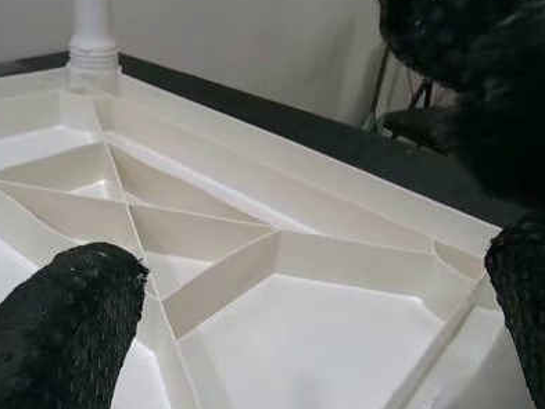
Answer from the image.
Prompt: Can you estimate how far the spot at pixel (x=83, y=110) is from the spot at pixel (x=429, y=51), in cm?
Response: 45.6 cm

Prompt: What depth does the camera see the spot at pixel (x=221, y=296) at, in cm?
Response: 28.6 cm

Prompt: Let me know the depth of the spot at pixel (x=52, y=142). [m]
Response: 0.462 m

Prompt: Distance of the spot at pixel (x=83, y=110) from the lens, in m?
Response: 0.487 m

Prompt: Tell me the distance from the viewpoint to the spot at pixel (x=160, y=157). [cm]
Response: 47.3 cm

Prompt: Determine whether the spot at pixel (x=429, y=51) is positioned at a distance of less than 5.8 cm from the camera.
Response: No

